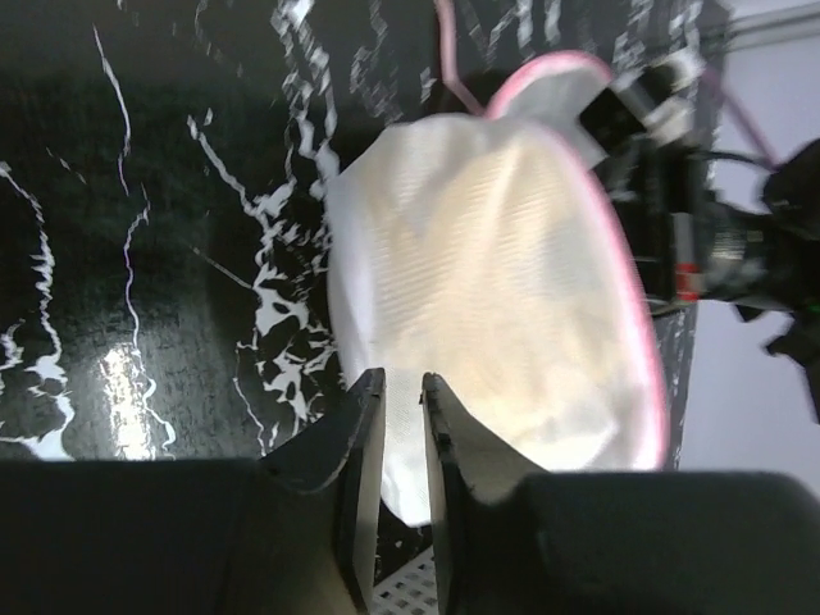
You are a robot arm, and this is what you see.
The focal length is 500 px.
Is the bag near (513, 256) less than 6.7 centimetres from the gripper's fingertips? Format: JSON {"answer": false}
